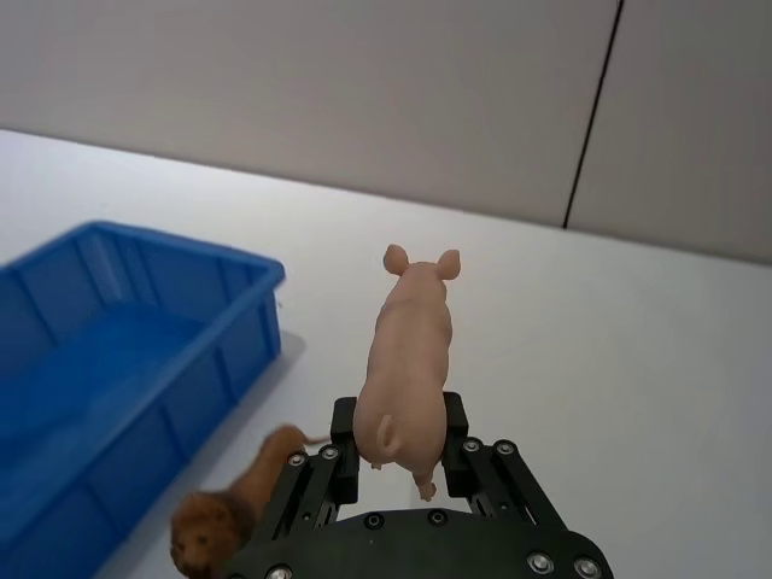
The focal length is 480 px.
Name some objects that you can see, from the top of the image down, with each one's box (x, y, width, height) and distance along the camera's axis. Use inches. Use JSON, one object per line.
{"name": "blue plastic bin", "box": [0, 223, 285, 356], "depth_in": 13.8}
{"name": "brown toy lion", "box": [170, 425, 159, 154], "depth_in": 7.1}

